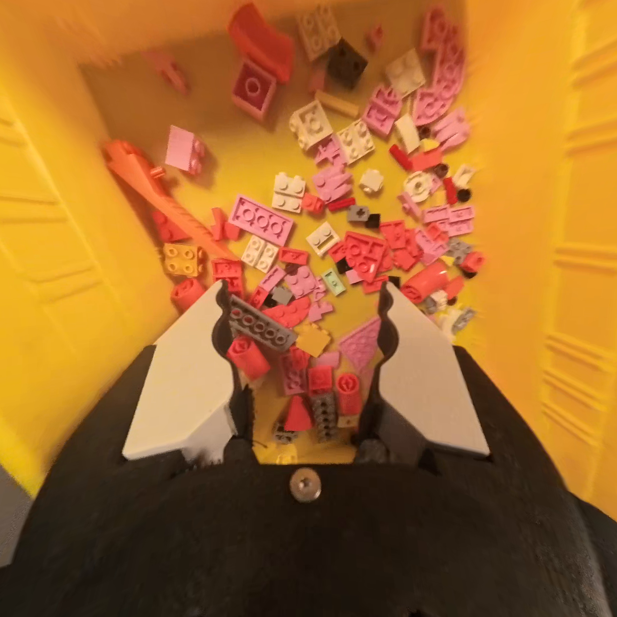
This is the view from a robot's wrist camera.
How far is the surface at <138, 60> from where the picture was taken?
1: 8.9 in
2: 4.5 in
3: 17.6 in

2

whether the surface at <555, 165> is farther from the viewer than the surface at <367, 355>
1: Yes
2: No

2

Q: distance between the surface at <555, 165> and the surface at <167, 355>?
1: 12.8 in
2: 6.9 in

2

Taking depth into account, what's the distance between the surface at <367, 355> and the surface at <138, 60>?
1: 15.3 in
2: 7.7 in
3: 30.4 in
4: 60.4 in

2

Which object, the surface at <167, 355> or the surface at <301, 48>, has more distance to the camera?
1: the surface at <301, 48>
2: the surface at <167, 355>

1

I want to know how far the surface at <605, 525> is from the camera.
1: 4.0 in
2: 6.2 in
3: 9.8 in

3

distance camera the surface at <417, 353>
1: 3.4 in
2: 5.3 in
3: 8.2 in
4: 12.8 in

1

